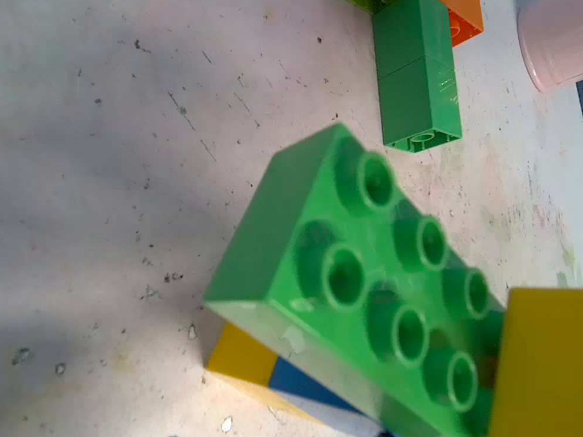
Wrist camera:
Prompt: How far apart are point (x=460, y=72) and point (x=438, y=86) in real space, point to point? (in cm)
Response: 11.6 centimetres

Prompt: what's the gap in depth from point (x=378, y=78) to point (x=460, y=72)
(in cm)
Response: 7.8 centimetres

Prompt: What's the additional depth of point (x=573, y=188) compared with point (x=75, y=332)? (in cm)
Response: 35.3 centimetres

